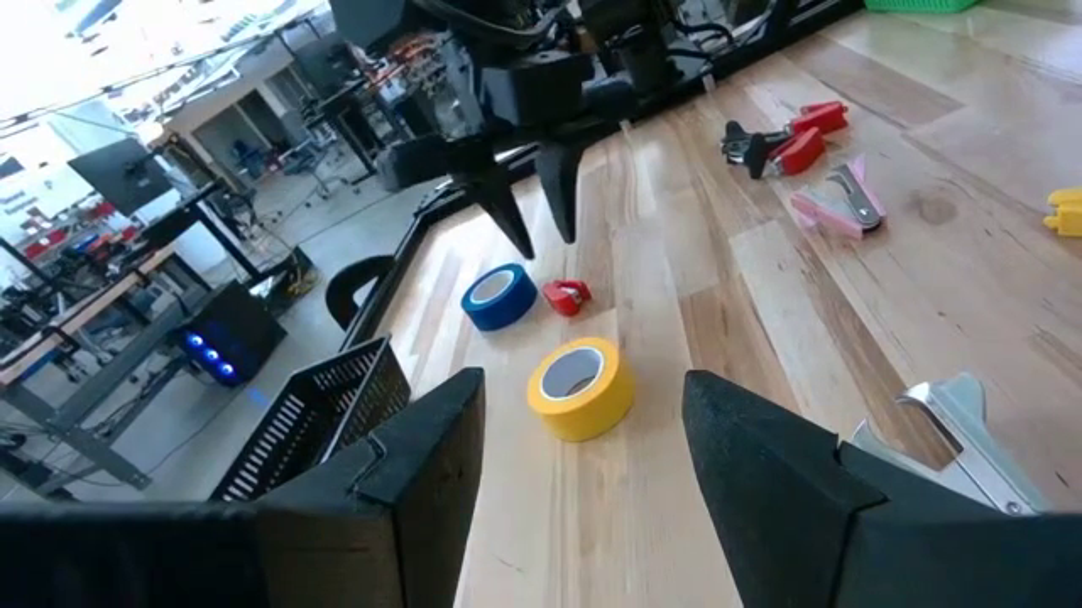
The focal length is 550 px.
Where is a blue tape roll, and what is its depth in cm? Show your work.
Location: (497, 301)
Opposite edges: (470, 319), (528, 278)
Size in the image = √((528 − 470)² + (319 − 278)²) = 71 px
True size ≈ 5.9 cm
Depth = focal length × true size ÷ size in the image = 550 × 5.9 ÷ 71 = 45.7 cm
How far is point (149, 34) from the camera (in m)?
4.11
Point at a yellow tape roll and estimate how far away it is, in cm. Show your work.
Location: (580, 394)
Opposite edges: (547, 422), (619, 356)
Size in the image = √((619 − 547)² + (422 − 356)²) = 98 px
True size ≈ 5.5 cm
Depth = focal length × true size ÷ size in the image = 550 × 5.5 ÷ 98 = 30.9 cm
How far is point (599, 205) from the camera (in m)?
0.55
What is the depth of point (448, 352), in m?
0.47
